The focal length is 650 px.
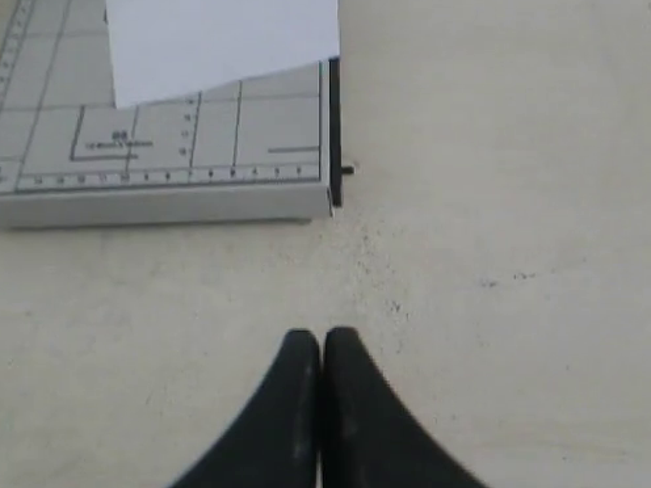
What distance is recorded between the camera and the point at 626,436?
0.26 meters

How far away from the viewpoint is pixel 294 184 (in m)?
0.29

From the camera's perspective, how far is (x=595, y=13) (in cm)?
36.4

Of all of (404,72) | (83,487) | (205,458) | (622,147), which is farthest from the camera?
(404,72)

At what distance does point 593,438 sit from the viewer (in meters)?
0.26

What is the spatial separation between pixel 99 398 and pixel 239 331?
66mm

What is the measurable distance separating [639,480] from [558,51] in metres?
0.22

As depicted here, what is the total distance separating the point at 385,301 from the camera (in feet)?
0.97

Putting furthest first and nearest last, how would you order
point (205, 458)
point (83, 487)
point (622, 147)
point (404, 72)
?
point (404, 72), point (622, 147), point (83, 487), point (205, 458)

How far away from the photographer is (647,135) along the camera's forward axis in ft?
1.06

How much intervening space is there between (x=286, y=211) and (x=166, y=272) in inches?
2.58

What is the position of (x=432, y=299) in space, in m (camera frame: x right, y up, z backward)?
(0.049, -0.025, -0.296)

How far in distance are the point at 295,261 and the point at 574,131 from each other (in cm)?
15.7

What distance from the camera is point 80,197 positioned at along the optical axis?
295mm

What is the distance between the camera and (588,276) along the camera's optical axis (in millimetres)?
294

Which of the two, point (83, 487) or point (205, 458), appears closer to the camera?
point (205, 458)

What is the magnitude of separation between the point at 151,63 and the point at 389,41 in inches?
5.31

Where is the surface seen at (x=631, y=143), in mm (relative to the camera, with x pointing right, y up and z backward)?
(153, 50, -323)

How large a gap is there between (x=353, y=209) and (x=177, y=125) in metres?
0.09

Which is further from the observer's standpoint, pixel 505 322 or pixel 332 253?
pixel 332 253

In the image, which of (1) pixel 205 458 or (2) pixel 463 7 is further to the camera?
(2) pixel 463 7

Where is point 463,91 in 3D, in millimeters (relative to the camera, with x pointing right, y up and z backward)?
(75, 83, -347)

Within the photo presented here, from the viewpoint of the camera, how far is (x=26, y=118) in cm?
31.6
